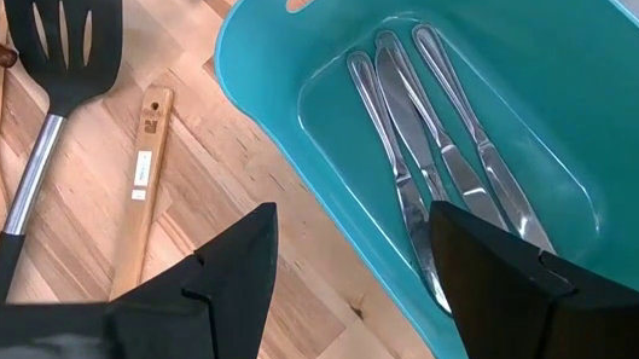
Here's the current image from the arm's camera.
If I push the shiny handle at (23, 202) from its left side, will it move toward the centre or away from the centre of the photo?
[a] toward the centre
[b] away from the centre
a

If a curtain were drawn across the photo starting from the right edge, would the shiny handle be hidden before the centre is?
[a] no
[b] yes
a

